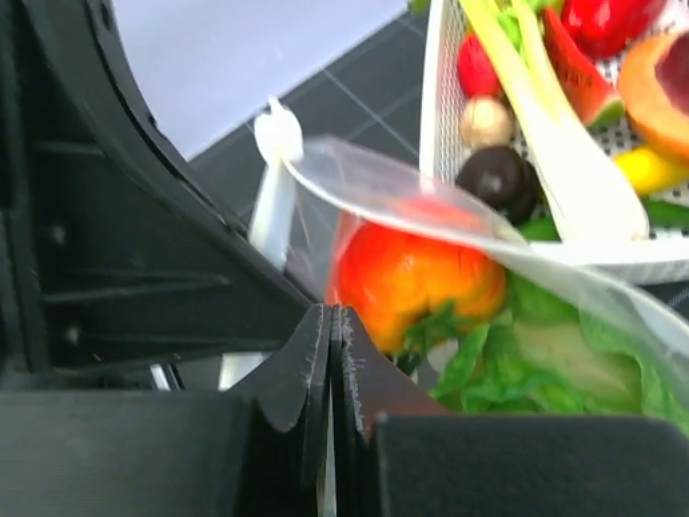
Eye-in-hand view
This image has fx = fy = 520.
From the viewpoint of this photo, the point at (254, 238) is 16 cm away.
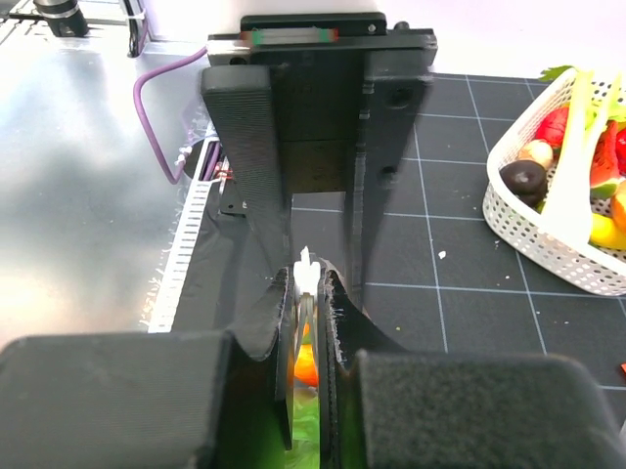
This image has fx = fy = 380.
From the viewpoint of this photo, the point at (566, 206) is 42 cm away.
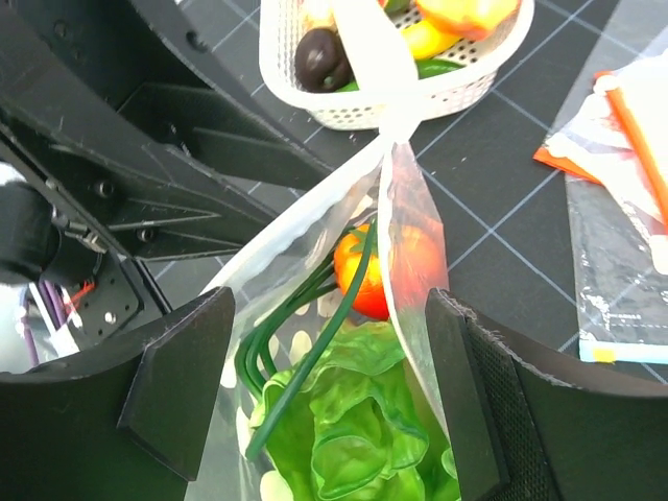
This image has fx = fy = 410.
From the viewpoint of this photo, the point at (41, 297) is 49 cm away.
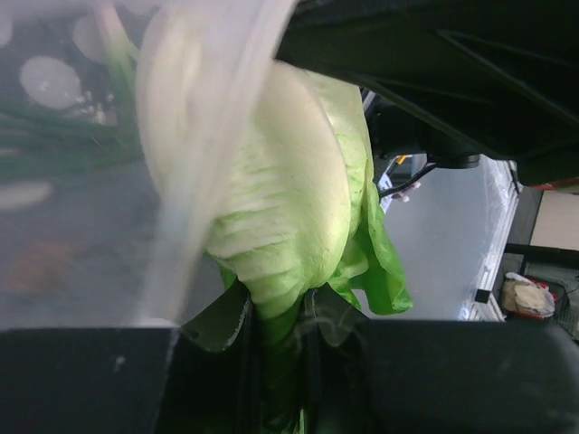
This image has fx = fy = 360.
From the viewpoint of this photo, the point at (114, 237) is 26 cm away.
